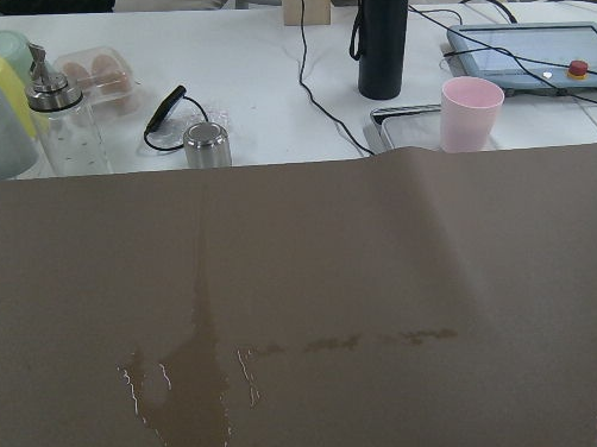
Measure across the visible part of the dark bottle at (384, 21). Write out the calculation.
Actual size ≈ 7.2 cm
Edge pixels: (357, 19), (406, 24)
Size in the image = sqrt((406 - 357)^2 + (24 - 19)^2) = 49 px
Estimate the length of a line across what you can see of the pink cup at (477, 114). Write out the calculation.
Actual size ≈ 6.5 cm
Edge pixels: (442, 113), (496, 115)
Size in the image = sqrt((496 - 442)^2 + (115 - 113)^2) = 54 px
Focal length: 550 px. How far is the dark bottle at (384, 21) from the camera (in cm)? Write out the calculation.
Depth = focal length * actual size / size in the image = 550 * 7.2 / 49 = 80.8 cm
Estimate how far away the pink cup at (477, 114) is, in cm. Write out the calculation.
Depth = focal length * actual size / size in the image = 550 * 6.5 / 54 = 66.2 cm
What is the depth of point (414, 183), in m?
0.565
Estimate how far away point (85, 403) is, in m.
0.379
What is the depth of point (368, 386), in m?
0.396
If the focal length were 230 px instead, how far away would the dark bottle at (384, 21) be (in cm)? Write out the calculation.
Depth = focal length * actual size / size in the image = 230 * 7.2 / 49 = 33.8 cm
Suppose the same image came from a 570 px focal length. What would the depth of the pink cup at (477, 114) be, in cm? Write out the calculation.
Depth = focal length * actual size / size in the image = 570 * 6.5 / 54 = 68.6 cm
